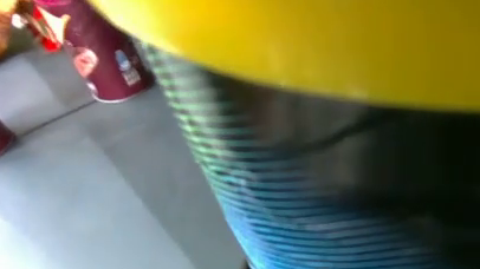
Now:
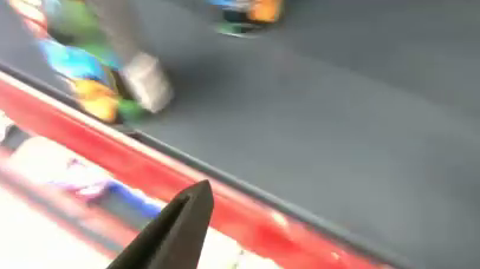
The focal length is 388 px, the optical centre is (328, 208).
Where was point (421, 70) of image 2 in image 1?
out of view
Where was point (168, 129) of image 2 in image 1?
out of view
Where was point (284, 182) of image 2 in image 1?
out of view
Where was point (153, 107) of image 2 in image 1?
out of view
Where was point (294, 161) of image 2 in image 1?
out of view
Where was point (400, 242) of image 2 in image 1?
out of view
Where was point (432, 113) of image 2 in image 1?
out of view
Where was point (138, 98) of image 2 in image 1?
out of view
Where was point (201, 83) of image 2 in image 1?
out of view
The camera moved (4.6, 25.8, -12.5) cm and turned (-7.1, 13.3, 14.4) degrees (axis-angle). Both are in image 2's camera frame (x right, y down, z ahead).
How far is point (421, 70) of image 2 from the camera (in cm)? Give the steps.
Same point in image 1: out of view, so can't triangulate
Depth ≈ 33.0 cm
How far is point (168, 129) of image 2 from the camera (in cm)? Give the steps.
Same point in image 1: out of view, so can't triangulate
Depth ≈ 29.2 cm
